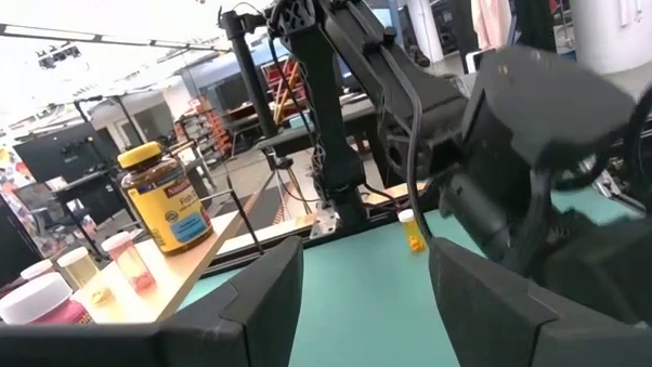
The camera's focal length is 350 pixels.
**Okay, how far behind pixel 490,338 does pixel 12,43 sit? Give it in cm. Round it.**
Pixel 12,43 is farther by 380 cm.

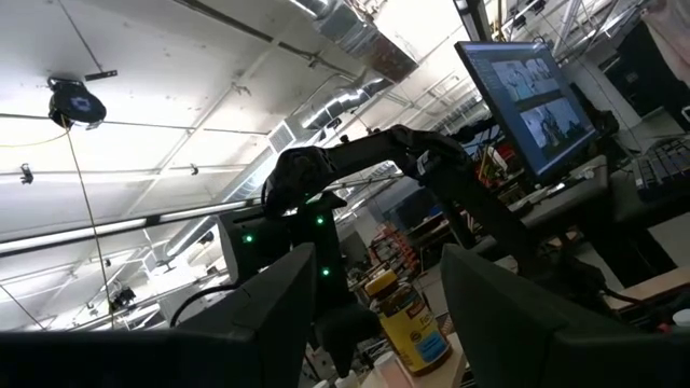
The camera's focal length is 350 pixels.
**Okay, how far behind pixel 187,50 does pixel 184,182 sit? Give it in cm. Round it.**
Pixel 184,182 is farther by 141 cm.

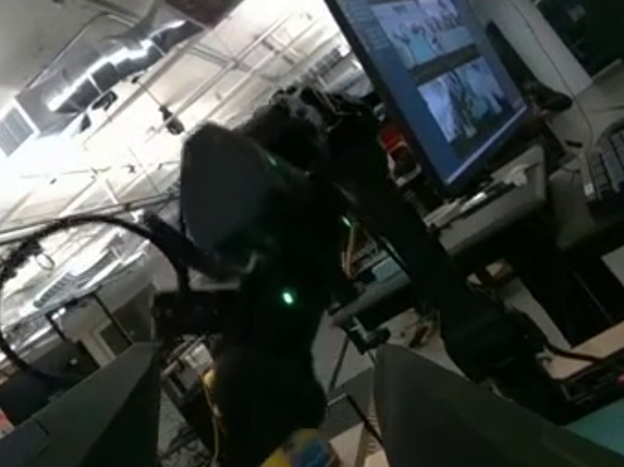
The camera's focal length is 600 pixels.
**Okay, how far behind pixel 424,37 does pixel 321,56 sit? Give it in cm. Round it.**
Pixel 321,56 is farther by 384 cm.

